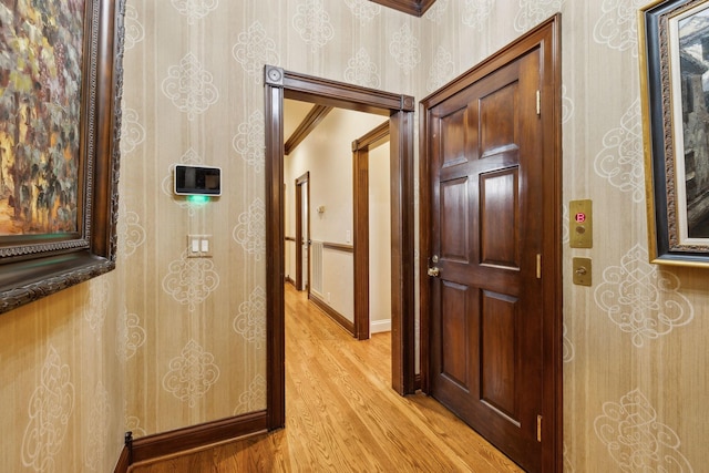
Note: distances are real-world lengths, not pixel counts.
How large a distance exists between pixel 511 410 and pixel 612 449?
0.46m

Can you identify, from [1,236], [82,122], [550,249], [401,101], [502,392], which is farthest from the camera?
[401,101]

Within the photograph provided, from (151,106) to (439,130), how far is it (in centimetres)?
169

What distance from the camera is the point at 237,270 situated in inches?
71.1

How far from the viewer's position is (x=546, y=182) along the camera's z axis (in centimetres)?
143

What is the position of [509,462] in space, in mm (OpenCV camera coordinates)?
(782, 1144, 1615)

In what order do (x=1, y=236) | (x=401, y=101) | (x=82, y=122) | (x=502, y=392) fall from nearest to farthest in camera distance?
(x=1, y=236), (x=82, y=122), (x=502, y=392), (x=401, y=101)

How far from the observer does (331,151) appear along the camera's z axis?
164 inches

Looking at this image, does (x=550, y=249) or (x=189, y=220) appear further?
(x=189, y=220)

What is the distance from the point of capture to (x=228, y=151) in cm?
178

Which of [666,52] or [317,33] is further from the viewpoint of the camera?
[317,33]

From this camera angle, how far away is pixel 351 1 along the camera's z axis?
210 cm

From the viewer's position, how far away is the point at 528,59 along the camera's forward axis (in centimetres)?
152

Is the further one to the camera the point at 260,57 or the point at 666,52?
the point at 260,57

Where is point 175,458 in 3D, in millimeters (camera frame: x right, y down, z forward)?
(-934, 1157, 1667)

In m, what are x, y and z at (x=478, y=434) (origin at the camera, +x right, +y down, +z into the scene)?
(0.71, 1.14, 1.83)

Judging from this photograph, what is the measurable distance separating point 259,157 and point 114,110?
79cm

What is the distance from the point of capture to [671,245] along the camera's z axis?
3.39 ft

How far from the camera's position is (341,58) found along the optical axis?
2.06m

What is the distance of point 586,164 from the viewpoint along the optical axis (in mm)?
1294

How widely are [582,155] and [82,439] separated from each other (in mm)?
2090

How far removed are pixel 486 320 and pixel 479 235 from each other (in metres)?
0.48

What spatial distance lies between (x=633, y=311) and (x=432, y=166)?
1.36 meters
